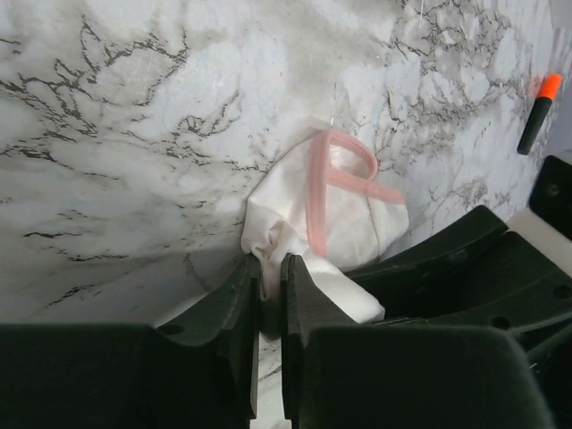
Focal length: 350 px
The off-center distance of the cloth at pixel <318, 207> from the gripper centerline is 0.8 inches right.
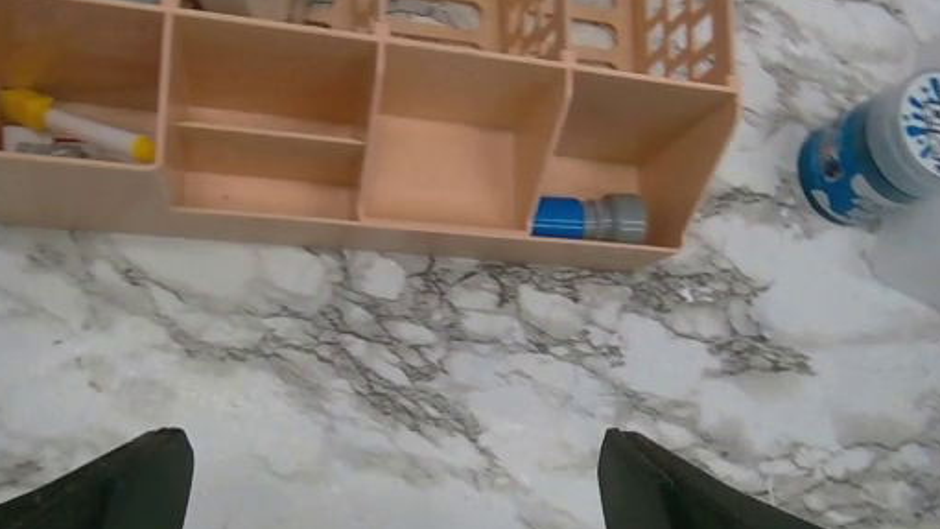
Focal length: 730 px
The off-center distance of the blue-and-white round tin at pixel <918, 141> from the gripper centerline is 10.2 inches right.
